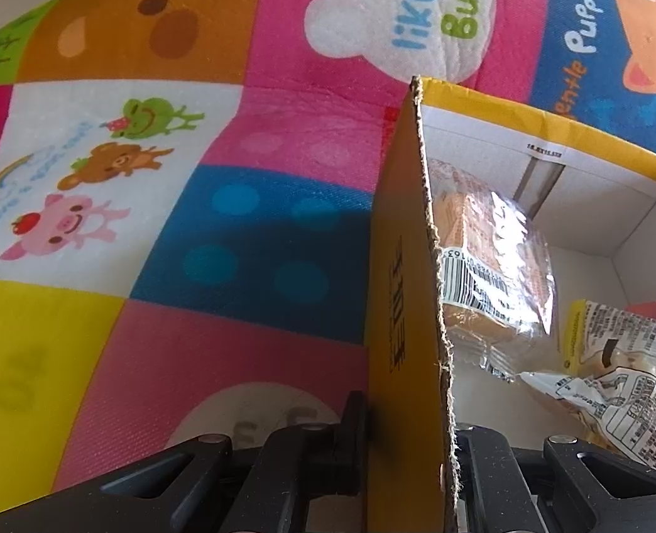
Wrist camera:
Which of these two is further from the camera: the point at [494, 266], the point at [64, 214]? the point at [64, 214]
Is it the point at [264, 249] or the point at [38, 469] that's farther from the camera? the point at [264, 249]
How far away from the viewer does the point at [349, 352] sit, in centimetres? approx. 17.9 cm
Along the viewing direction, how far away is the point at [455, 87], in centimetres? approx. 18.6 cm
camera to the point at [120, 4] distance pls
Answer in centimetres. approx. 29.2 cm
